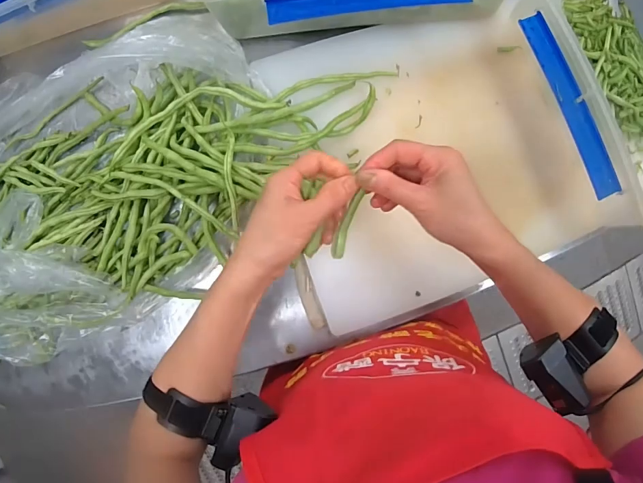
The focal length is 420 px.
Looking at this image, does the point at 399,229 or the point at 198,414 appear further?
the point at 399,229

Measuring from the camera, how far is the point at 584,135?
40.2cm

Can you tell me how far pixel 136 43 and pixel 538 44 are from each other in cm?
48.2

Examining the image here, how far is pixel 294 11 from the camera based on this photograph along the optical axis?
0.412m

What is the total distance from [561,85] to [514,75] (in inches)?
3.45

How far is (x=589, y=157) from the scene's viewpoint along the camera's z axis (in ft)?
1.324

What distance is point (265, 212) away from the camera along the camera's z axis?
0.324 metres

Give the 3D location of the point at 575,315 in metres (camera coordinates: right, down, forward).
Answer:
(0.206, 0.068, 0.299)

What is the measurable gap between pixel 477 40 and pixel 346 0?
197 mm

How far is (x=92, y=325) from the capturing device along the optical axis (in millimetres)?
488

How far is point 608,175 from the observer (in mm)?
390

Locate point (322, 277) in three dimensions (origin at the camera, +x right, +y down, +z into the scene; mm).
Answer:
(0, 41, 481)

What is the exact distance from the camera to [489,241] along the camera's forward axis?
0.303 m

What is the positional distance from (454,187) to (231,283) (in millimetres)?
185

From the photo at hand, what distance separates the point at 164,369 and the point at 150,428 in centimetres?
5.4

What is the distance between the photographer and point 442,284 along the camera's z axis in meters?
0.484

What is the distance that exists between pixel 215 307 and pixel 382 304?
0.221 m

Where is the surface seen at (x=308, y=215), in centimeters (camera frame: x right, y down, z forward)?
(-1.0, -2.0, 32.0)

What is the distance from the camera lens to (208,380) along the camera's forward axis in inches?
12.72
